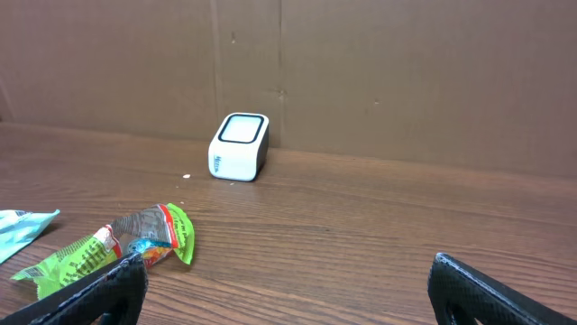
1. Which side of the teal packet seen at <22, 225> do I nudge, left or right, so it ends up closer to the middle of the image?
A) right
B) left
B)
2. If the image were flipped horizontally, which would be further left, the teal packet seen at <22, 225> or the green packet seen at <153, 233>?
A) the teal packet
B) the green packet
B)
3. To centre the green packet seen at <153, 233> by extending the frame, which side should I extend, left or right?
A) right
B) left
B)
